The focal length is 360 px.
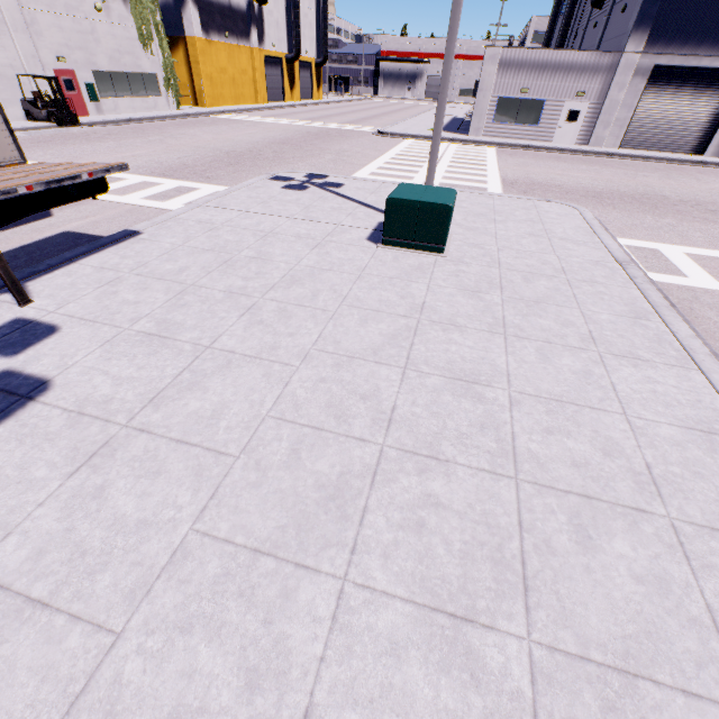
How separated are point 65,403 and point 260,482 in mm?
2363

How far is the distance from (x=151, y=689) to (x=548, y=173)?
834 inches

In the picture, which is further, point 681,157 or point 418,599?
point 681,157

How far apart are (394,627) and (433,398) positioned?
2249 mm

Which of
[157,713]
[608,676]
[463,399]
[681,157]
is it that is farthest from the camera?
[681,157]

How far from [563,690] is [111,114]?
3505 centimetres

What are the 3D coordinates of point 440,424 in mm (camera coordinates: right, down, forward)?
(854, 677, 3770)

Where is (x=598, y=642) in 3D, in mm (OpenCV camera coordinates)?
(1551, 1836, 2336)

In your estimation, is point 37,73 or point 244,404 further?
point 37,73

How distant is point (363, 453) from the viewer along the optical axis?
3424mm

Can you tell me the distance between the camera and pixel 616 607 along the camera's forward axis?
2.50 m

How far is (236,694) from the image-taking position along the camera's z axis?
2.05 metres

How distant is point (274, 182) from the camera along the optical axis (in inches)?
464

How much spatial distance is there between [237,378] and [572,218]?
34.4ft

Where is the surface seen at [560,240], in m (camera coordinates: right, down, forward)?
(4.81, -2.84, 8.62)

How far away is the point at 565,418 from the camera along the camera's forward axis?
12.9 feet

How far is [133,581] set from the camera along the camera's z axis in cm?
249

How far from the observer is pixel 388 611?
7.91ft

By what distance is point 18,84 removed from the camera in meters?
19.7

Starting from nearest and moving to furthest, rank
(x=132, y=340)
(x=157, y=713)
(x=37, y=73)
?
(x=157, y=713) → (x=132, y=340) → (x=37, y=73)

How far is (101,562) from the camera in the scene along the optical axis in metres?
2.57

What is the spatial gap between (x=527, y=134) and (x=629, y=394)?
2781cm
